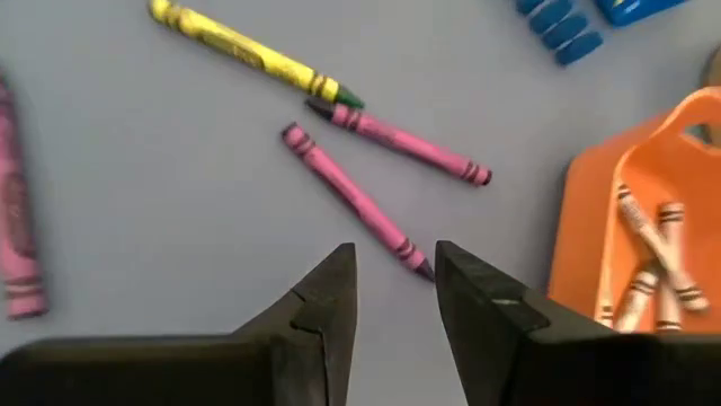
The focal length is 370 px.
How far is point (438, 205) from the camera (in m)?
0.17
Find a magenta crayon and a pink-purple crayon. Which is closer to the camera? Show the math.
Magenta crayon: pixel (24, 293), depth: about 11.5 cm
Pink-purple crayon: pixel (344, 116), depth: about 16.0 cm
Depths: 11.5 < 16.0
Closer: magenta crayon
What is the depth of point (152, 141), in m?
0.14
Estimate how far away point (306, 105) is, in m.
0.16
